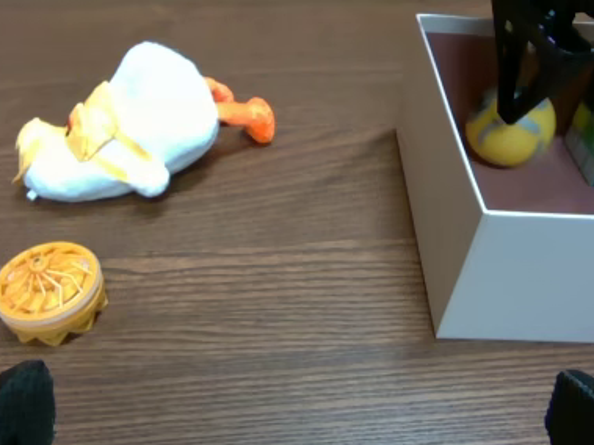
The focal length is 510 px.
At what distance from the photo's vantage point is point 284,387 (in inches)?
9.61

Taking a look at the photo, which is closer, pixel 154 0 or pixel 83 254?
pixel 83 254

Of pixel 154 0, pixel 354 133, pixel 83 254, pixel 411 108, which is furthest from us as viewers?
pixel 154 0

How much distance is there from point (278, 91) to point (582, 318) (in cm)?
29.0

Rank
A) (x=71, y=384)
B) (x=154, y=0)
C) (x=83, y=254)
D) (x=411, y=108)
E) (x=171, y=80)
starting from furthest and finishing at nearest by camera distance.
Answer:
(x=154, y=0) > (x=411, y=108) > (x=171, y=80) > (x=83, y=254) > (x=71, y=384)

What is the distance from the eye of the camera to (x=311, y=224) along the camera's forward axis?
0.322 metres

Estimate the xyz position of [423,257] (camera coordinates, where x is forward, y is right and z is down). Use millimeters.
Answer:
(293, 73, 20)

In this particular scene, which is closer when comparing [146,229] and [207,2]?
[146,229]

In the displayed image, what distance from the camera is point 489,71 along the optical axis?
0.346 metres

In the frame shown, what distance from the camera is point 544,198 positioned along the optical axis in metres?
0.342

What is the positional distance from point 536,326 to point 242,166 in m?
0.213

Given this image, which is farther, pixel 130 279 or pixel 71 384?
pixel 130 279

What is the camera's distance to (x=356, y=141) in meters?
0.386

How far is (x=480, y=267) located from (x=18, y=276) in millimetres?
222

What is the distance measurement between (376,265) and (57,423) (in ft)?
0.594

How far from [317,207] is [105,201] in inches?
5.42

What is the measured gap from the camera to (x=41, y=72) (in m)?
0.446

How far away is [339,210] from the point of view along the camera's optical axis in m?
0.332

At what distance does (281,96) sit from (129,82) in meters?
0.154

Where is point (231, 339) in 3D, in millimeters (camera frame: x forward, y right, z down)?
(262, -33, 59)

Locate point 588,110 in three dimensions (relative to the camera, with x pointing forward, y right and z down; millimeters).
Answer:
(353, 206, -79)

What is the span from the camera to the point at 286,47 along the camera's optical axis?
0.494 meters

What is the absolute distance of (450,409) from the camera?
0.238 meters
